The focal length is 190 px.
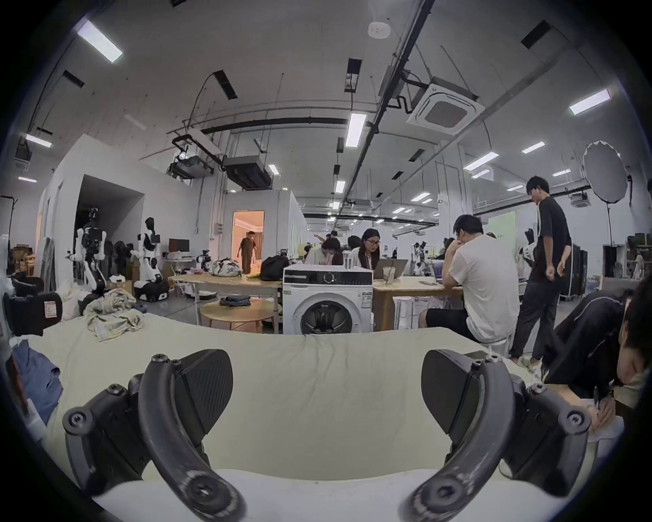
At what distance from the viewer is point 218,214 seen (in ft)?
18.473

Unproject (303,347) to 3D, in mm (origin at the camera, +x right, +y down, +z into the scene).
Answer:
(-90, 338, 707)

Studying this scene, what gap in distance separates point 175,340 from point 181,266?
14.445 ft

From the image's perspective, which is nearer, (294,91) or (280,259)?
(280,259)

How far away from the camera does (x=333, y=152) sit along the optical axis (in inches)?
274.26

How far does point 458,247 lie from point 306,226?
763.4cm

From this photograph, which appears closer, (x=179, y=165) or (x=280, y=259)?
(x=280, y=259)

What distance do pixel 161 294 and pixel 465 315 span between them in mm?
4235

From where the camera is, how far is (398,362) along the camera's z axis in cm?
58.4

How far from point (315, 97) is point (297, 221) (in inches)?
182.71

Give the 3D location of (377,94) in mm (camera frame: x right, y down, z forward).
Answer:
(1240, -4019, 3399)

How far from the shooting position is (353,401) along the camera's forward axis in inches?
15.47

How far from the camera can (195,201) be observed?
5.119m

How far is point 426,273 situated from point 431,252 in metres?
0.943

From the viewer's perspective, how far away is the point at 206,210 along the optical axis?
5209 mm

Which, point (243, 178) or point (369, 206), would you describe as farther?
point (369, 206)

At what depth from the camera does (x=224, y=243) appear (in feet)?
19.501

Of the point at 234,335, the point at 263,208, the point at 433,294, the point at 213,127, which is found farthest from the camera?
the point at 263,208

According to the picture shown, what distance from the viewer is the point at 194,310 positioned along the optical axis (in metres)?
2.620

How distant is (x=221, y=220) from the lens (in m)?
5.836

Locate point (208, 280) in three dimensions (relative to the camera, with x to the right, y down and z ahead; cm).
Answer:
(-90.4, 15.1, 131.1)

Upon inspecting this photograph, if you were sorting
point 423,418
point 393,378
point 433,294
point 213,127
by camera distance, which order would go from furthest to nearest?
point 213,127 > point 433,294 > point 393,378 > point 423,418

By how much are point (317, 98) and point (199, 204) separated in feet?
15.302
